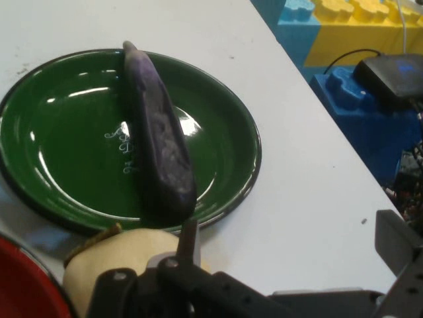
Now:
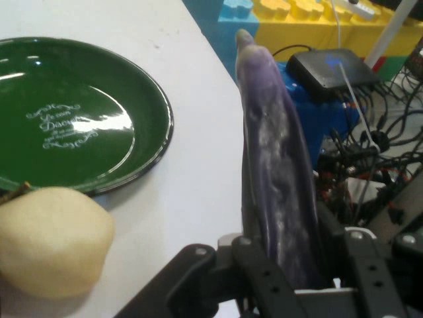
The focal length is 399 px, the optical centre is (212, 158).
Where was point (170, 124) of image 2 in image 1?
[258, 149]
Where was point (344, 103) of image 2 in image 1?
[419, 114]
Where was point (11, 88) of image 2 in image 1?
[88, 105]
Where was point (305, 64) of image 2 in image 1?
[374, 70]
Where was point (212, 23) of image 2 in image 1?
[274, 26]
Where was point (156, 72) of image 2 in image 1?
[233, 85]
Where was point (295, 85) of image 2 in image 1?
[363, 93]
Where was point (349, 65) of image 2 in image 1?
[420, 72]
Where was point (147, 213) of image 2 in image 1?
[236, 252]
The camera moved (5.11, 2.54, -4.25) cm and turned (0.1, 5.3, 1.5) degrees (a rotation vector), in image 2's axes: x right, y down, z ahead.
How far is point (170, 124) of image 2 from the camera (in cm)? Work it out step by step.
Same point in image 1: (258, 149)
Lens distortion: small
Without the rotation = (258, 149) rotated by (-0.1, -5.3, -1.5) degrees = (221, 149)
Shift in x = 221 - 170 = 51 px
Pixels from centre = 221 - 212 = 9 px
Depth = (focal length * move right - pixels from centre * move ahead) / shift = (399 * 5.11 - 9 * (-4.25)) / 51 = (2038.89 - (-38.25)) / 51 = 2077.14 / 51 = 40.7 cm
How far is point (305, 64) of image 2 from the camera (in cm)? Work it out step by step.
Same point in image 1: (374, 70)
Lens distortion: small
Without the rotation = (374, 70) rotated by (-0.1, -5.3, -1.5) degrees = (330, 70)
Shift in x = 330 - 305 = 25 px
Pixels from centre = 330 - 212 = 118 px
Depth = (focal length * move right - pixels from centre * move ahead) / shift = (399 * 5.11 - 118 * (-4.25)) / 25 = (2038.89 - (-501.5)) / 25 = 2540.39 / 25 = 101.6 cm
